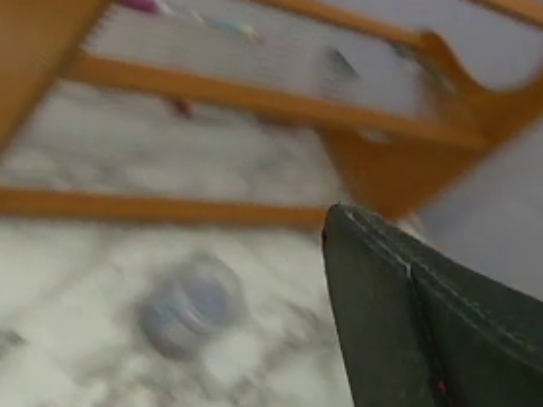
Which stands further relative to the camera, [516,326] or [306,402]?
[306,402]

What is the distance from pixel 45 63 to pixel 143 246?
23.0cm

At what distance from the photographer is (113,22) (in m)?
0.46

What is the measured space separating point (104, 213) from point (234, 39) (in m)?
0.16

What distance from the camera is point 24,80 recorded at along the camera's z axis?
1.337 feet

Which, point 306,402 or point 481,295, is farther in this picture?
point 306,402

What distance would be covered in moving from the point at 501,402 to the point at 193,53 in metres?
0.44

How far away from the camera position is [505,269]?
0.92 meters

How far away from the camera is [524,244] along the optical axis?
0.90 m

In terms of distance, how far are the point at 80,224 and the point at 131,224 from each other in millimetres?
48

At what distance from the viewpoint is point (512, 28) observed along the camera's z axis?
2.915ft

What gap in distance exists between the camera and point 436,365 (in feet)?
0.34

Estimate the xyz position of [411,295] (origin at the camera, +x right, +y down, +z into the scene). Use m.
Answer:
(0.019, 0.012, 0.111)

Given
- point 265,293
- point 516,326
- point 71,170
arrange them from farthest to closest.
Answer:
point 265,293 > point 71,170 > point 516,326

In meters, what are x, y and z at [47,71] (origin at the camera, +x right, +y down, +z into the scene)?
(-0.120, -0.071, 0.393)

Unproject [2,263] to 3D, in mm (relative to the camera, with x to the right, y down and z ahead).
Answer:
(-180, 41, 496)

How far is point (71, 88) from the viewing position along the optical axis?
64.0cm

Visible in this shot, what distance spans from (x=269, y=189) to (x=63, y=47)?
39.3 cm

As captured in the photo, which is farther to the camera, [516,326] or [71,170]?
[71,170]

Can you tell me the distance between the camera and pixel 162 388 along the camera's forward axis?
533mm

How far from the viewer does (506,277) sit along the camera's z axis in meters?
0.91

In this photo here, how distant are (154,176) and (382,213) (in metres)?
0.28

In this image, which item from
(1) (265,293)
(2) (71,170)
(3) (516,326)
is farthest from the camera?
(1) (265,293)
